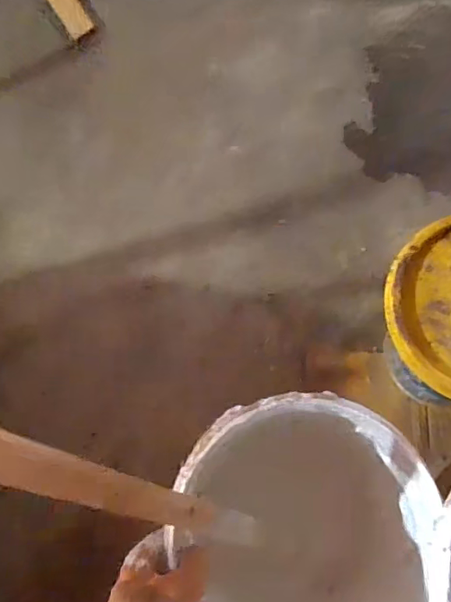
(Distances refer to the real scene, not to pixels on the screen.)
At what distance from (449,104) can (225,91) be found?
50.4 cm

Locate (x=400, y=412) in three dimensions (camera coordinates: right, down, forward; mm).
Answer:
(361, 229, 1015)

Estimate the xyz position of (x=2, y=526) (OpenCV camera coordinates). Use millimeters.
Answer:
(-503, 512, 1147)

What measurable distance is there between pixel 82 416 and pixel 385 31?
1137 mm

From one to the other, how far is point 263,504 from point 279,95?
92.0 cm

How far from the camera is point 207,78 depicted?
125.8 centimetres

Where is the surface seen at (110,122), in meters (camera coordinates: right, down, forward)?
(-0.270, -0.420, 1.304)

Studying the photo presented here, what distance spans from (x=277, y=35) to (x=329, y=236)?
1.578ft

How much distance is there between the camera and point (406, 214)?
1.14 meters

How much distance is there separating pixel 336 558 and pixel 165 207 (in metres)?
0.84

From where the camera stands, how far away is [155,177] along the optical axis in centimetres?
124.0

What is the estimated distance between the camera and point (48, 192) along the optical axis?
1287 millimetres

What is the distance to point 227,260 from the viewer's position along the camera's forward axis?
45.24 inches

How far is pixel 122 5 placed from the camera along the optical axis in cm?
135.8

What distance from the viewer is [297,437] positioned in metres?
0.67

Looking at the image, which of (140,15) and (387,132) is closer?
(387,132)

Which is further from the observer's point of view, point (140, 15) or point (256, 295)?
point (140, 15)

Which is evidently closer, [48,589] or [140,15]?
[48,589]

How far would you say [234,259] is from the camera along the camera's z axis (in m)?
1.15

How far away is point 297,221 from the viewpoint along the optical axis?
1.15 m

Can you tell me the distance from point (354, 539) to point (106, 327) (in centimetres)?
72.5
